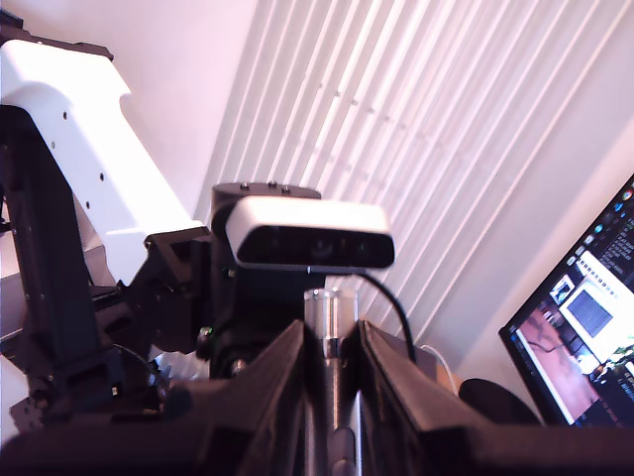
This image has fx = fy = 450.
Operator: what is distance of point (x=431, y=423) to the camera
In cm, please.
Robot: 7.8 cm
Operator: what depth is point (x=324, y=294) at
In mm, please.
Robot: 120 mm
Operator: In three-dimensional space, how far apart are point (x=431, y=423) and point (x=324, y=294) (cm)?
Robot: 4.9 cm
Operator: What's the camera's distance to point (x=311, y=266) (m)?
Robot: 0.204 m
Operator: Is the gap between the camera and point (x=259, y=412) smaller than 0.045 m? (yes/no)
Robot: no
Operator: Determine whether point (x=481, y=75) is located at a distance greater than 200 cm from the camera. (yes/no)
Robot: no
